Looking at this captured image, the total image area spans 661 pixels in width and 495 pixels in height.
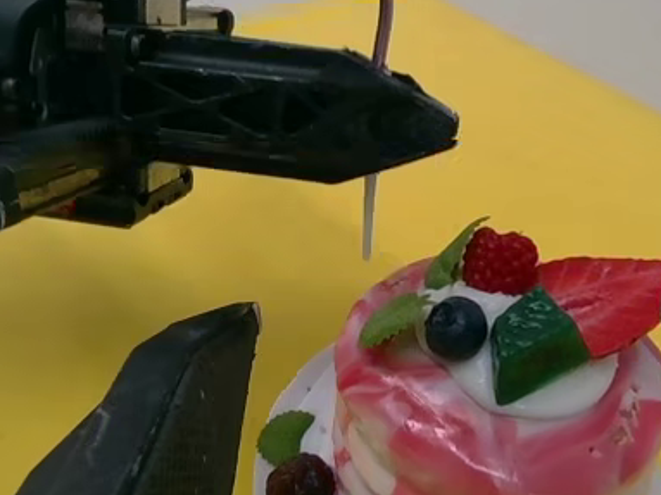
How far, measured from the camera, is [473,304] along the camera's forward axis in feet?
0.492

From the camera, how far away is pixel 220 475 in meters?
0.086

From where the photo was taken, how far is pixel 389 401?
0.507ft

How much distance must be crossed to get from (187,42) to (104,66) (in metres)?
0.019

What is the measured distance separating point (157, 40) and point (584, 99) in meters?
0.308

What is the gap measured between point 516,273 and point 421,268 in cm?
3.0

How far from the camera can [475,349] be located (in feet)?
0.486

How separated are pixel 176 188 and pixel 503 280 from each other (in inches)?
3.55

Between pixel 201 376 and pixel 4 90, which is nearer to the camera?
pixel 201 376

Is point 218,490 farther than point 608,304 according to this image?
No

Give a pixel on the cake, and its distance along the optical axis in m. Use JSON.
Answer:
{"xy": [494, 407], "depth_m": 0.143}

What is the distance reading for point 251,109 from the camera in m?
0.149

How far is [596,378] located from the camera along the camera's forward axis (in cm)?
14.3

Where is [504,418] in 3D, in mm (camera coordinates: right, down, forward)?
(38, 37, 142)

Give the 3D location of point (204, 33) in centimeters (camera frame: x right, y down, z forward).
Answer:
(-2.8, -4.8, 15.3)

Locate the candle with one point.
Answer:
[385, 9]

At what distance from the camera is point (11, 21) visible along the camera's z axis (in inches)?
5.79

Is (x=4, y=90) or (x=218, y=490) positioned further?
(x=4, y=90)

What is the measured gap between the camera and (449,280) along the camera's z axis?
164mm
